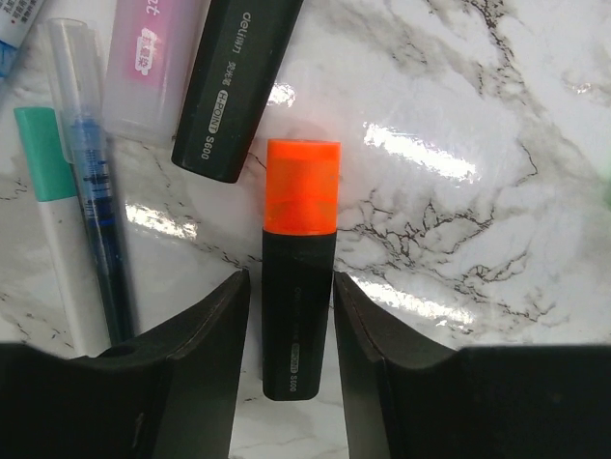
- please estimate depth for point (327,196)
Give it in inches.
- 5.1 inches
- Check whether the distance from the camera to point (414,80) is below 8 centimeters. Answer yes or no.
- no
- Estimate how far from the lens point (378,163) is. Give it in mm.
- 147 millimeters
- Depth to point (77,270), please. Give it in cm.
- 13.6 centimeters
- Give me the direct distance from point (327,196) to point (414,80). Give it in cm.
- 5.6 centimeters
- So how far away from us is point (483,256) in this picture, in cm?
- 16.2 centimeters
